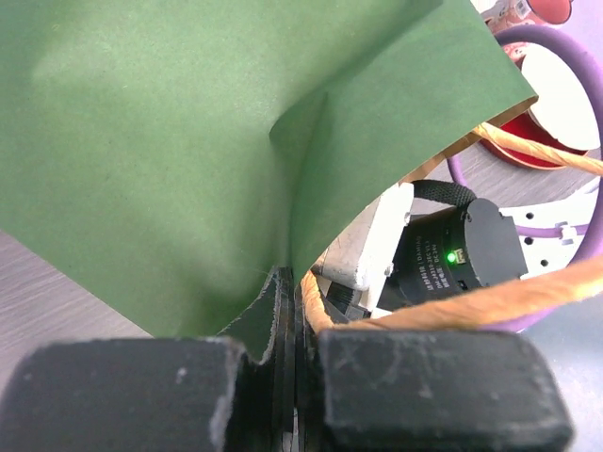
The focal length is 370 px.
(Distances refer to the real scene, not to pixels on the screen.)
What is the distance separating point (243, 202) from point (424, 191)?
10.7 centimetres

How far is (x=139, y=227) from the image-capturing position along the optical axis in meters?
0.147

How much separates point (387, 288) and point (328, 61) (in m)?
0.125

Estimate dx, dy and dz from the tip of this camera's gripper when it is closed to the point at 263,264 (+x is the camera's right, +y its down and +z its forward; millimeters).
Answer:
(-13, -3, 10)

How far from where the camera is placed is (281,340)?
0.253ft

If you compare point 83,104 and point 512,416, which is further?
point 83,104

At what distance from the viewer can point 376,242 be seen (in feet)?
0.414

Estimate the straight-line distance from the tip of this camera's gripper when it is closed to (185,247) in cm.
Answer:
4.6

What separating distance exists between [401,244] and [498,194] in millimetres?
506

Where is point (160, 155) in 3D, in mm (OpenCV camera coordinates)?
(-57, -29, 148)

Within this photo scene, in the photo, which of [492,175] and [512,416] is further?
[492,175]

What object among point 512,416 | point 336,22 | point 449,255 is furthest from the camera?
point 449,255

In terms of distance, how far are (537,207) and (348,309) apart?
206mm

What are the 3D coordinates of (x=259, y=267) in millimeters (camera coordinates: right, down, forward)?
(-18, 17, 159)

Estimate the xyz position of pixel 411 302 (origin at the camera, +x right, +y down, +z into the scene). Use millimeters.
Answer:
(60, 41, 203)

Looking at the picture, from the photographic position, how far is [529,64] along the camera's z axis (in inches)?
25.29

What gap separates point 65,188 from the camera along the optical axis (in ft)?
0.473

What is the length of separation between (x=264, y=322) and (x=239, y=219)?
76mm

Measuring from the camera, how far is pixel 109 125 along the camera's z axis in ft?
0.481

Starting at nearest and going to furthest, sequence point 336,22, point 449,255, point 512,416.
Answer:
point 512,416
point 336,22
point 449,255

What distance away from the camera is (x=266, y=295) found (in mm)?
108

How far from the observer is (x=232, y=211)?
155 mm

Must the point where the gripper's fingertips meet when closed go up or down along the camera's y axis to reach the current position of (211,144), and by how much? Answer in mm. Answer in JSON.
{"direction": "up", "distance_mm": 53}

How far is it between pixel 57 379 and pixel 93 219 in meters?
0.130

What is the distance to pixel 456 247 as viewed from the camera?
17.6cm

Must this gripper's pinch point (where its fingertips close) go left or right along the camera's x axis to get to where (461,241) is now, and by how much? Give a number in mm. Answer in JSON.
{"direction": "right", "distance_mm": 79}

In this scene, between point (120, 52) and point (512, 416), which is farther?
point (120, 52)
